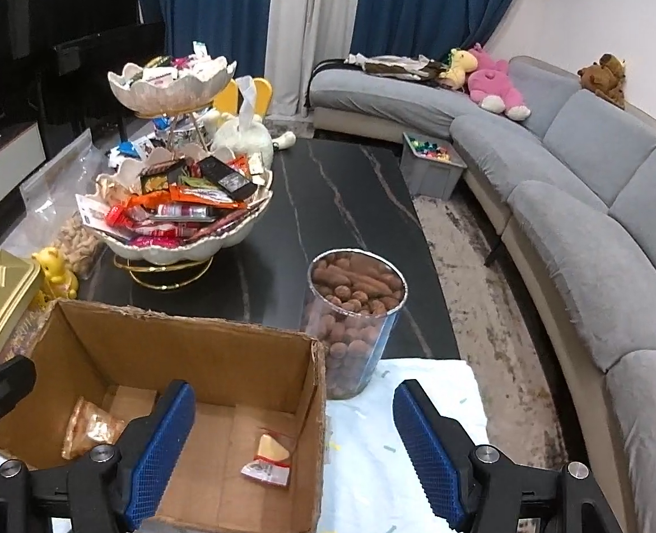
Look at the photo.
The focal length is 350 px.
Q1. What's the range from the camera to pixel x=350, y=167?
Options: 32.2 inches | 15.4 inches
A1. 32.2 inches

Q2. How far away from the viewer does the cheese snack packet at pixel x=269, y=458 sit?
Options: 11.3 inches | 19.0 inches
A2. 11.3 inches

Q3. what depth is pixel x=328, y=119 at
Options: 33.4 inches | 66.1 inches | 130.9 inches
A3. 66.1 inches

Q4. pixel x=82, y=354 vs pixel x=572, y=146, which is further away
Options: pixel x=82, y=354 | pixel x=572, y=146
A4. pixel x=572, y=146

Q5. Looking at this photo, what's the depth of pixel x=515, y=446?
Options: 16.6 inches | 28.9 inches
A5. 28.9 inches

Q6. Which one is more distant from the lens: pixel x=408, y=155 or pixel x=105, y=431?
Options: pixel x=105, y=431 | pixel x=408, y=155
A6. pixel x=408, y=155

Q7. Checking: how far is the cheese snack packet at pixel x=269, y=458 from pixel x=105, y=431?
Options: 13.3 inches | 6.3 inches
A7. 6.3 inches

